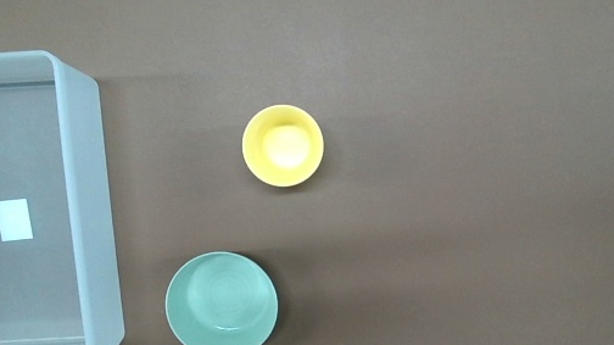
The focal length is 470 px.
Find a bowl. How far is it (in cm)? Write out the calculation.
Position in the image: (221, 305)
Edges: (165, 305), (278, 305)
Span in pixels = 278 - 165 = 113 px
Real span ~ 12.4 cm
Distance from the camera = focal length * real span / span in pixels = 470 * 12.4 / 113 = 51.6 cm
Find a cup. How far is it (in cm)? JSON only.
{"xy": [282, 146], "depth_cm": 51.9}
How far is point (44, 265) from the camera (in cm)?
53.8
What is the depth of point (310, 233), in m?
0.540
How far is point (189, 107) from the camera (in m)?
0.517
